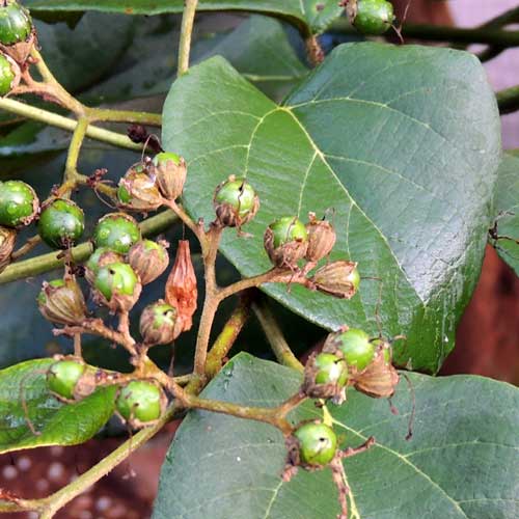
Distance from camera: which is greater, the cluster of green berries @ (333,384) or the round green fruit @ (60,223)? Reply in plain English. -> Looks like the round green fruit.
Do you think the spot at (249,167) or the spot at (309,337) is closer to the camera? Reply in plain English. -> The spot at (249,167) is in front.
How far from the camera would you say the brown dried fruit husk @ (183,288) is (centimetres)? Reply in plain English. -> 29.4 cm or so.
